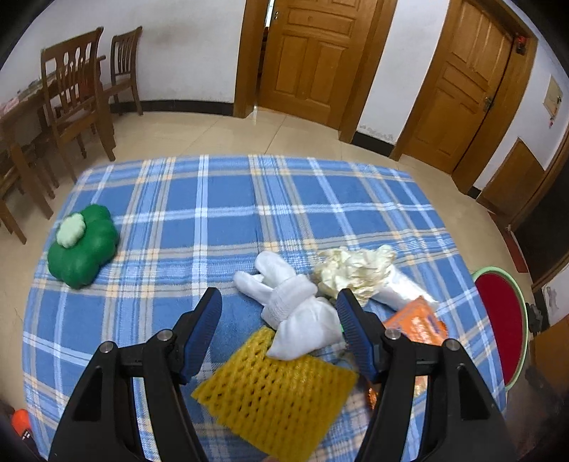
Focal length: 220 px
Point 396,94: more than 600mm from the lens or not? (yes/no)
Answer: yes
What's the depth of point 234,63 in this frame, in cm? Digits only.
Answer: 123.4
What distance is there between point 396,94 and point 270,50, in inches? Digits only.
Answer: 42.5
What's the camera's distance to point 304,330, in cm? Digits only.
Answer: 11.8
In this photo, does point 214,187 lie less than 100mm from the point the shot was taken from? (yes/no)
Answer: no
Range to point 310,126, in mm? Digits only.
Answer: 1664
